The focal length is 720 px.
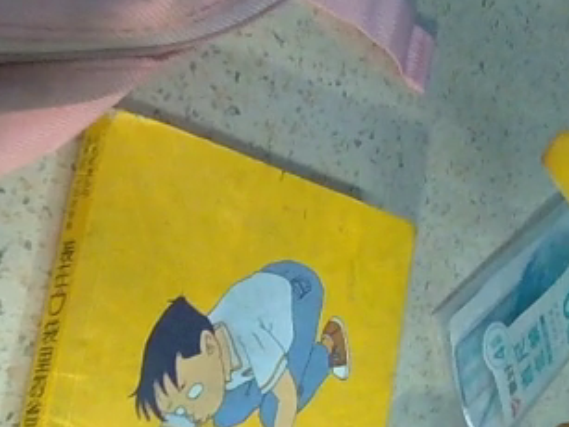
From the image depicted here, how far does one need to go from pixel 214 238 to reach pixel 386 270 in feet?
0.278

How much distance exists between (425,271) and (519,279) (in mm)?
85

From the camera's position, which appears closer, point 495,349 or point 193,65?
point 193,65

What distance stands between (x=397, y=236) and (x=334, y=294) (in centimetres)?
3.9

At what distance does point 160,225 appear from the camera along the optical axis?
20.8 centimetres

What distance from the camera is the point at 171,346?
213 millimetres

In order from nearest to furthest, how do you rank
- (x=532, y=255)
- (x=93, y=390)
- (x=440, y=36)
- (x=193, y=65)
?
(x=93, y=390) < (x=193, y=65) < (x=440, y=36) < (x=532, y=255)

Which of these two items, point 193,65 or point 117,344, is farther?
point 193,65

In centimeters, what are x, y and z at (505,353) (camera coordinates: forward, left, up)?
(38.7, -10.9, -7.0)

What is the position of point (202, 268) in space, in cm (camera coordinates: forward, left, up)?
(22.1, 2.5, -1.7)

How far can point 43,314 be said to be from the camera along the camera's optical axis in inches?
7.56

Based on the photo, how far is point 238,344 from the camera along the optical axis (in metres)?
0.232

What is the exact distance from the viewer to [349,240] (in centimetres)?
26.7

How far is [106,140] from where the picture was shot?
194 mm

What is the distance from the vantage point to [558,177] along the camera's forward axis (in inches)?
12.13

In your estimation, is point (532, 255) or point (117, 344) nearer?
point (117, 344)

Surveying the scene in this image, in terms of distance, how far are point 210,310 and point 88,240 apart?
50mm

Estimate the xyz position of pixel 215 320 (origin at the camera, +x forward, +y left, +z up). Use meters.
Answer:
(0.225, 0.022, -0.033)

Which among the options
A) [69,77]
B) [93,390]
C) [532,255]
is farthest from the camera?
[532,255]

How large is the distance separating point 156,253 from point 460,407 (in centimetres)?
21.5

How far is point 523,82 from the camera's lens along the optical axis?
0.411 m

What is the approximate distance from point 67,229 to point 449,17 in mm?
229

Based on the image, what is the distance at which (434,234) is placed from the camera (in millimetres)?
346
